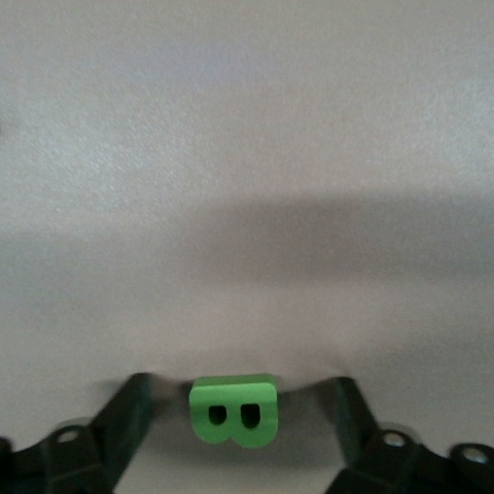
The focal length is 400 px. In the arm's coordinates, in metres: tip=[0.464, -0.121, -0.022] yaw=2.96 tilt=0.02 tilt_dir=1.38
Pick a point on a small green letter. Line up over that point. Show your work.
Small green letter: pixel (234, 407)
Where the gripper would land: (242, 402)
Gap right in the image: about -0.001 m
Gap up in the image: about 0.010 m
Image right, in the arm's axes = (cos(yaw), sin(yaw)) = (cos(2.96), sin(2.96)) = (-0.984, 0.181)
Image up, in the arm's axes = (-sin(yaw), cos(yaw)) = (-0.181, -0.984)
Move = gap right * image right + gap up * image up = -0.001 * (-0.984, 0.181) + 0.010 * (-0.181, -0.984) = (-0.001, -0.010) m
Target = tip + move = (0.464, -0.121) + (-0.001, -0.010) = (0.463, -0.131) m
Length of the move = sqrt((-0.001)^2 + (-0.010)^2) = 0.010 m
Lined up to begin with (within 0.02 m)? 0.010 < 0.02, so yes
